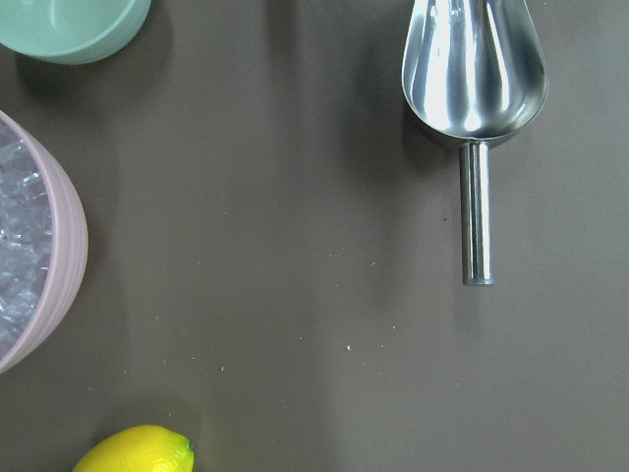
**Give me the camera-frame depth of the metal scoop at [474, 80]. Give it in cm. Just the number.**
32.1

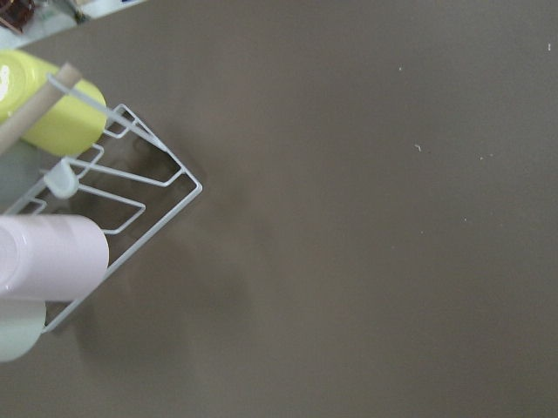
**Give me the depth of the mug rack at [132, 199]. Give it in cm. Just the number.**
43.7

